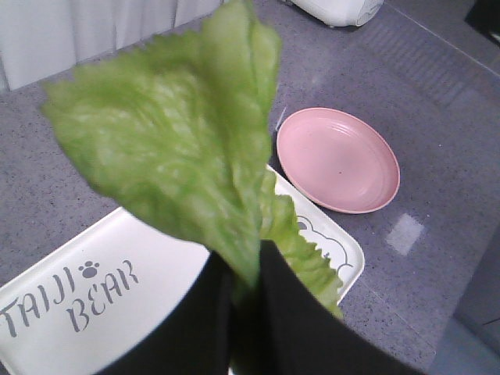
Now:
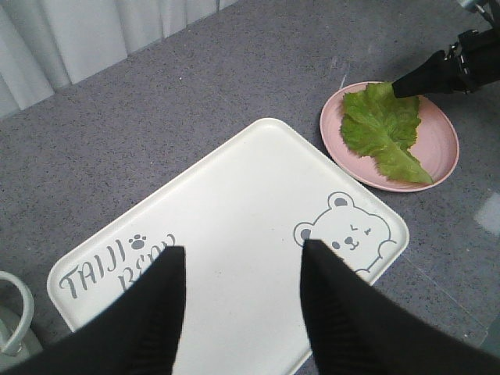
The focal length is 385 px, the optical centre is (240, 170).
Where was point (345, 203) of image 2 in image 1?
[305, 227]
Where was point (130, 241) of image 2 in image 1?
[81, 268]
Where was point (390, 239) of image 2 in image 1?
[347, 263]
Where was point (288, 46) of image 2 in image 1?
hidden
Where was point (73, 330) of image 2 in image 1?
[13, 374]
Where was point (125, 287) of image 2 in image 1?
[75, 322]
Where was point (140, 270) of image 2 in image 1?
[92, 302]
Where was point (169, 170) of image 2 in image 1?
hidden
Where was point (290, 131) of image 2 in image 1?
hidden
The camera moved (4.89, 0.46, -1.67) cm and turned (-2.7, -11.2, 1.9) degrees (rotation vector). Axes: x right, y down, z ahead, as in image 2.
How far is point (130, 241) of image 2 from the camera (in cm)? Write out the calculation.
Same point in image 1: (81, 268)
Lens distortion: small
Without the rotation = (81, 268) rotated by (2.7, 11.2, -1.9) degrees = (167, 248)
Parallax in x = 167 - 130 = 37 px
Pixels from centre = 167 - 240 = -73 px
Depth = (focal length × move right - pixels from centre × move ahead) / parallax = (385 × 4.89 - (-73) × (-1.67)) / 37 = (1882.65 - 121.91) / 37 = 1760.74 / 37 = 47.6 cm
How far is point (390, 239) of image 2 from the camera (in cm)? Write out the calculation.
Same point in image 1: (347, 263)
Lens distortion: small
Without the rotation = (347, 263) rotated by (2.7, 11.2, -1.9) degrees = (435, 245)
Parallax in x = 435 - 390 = 45 px
Pixels from centre = 435 - 240 = 195 px
Depth = (focal length × move right - pixels from centre × move ahead) / parallax = (385 × 4.89 - 195 × (-1.67)) / 45 = (1882.65 - (-325.65)) / 45 = 2208.3 / 45 = 49.1 cm
